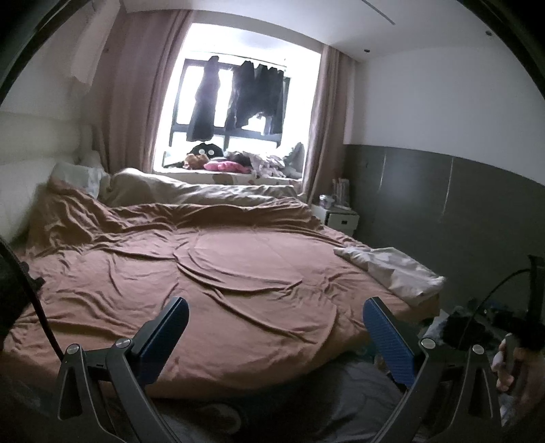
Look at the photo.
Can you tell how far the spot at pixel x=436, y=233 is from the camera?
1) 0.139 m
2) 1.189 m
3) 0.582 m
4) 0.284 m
2) 1.189 m
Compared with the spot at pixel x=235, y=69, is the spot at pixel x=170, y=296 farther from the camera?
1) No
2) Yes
1) No
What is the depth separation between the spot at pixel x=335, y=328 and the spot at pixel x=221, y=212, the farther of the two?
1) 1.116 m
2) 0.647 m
2) 0.647 m
